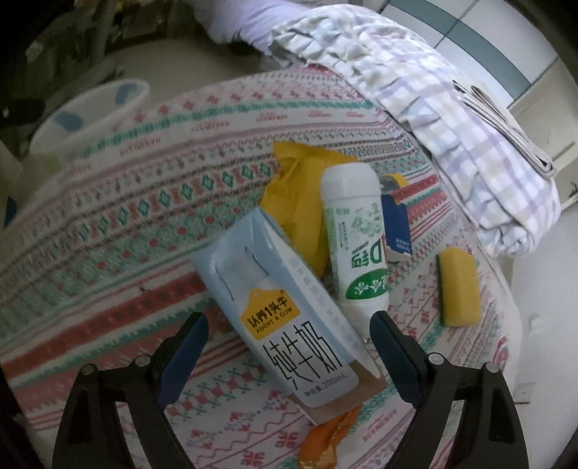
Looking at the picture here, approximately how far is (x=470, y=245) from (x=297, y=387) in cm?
32.9

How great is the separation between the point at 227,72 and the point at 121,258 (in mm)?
1006

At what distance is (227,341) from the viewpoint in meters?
0.126

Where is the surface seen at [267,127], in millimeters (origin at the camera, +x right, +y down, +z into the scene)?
(-24, -128, 201)

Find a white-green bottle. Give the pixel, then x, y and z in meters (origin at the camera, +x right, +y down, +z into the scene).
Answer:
(356, 238), at (0.036, -0.008, 0.120)

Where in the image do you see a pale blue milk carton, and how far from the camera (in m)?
(275, 307), 0.104 m

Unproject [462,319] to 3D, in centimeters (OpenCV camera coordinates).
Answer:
(17.6, 6.7, 17.1)

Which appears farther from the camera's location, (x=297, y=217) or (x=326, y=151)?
(x=326, y=151)

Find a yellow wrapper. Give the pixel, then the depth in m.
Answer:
(300,202), 0.148 m

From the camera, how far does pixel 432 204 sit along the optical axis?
0.260 m

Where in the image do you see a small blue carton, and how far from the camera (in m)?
[396, 227], 0.177 m

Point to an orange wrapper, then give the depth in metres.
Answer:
(325, 440), 0.108 metres

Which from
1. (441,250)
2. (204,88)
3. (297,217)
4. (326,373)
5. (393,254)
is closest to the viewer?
(326,373)

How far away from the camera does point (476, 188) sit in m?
0.225

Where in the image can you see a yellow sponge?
(459, 289)

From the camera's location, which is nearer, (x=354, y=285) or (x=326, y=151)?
(x=354, y=285)

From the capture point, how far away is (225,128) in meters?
0.183

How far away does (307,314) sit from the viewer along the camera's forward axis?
10.1cm

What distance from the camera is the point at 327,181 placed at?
12.5 cm

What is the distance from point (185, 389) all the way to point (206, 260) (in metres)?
0.082

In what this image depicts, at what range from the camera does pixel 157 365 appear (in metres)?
0.064

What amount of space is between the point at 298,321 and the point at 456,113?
0.347 meters

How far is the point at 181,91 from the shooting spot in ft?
1.943
